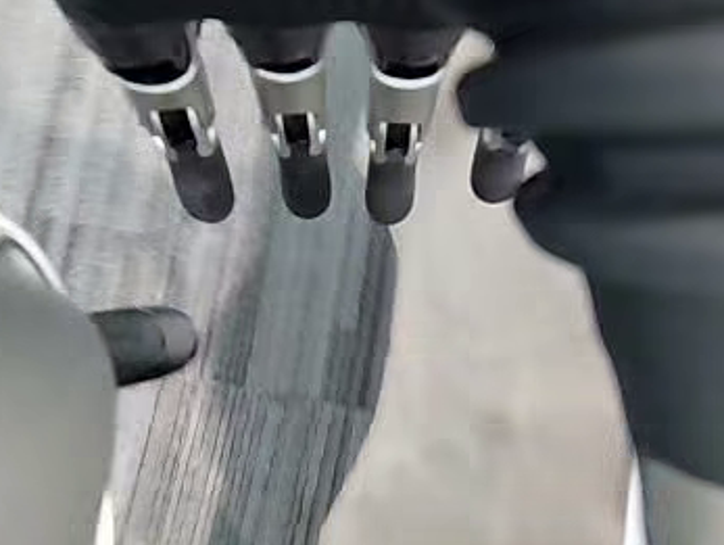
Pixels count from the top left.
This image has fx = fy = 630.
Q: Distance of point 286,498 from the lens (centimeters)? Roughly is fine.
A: 58 cm, roughly.
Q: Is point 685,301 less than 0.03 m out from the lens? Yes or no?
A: No
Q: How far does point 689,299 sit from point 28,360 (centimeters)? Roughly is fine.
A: My estimate is 14 cm.
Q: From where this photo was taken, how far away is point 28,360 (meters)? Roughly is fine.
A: Looks like 0.15 m.
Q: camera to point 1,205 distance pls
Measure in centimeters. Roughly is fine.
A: About 56 cm.
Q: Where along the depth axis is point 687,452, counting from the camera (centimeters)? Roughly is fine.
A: That's 7 cm.
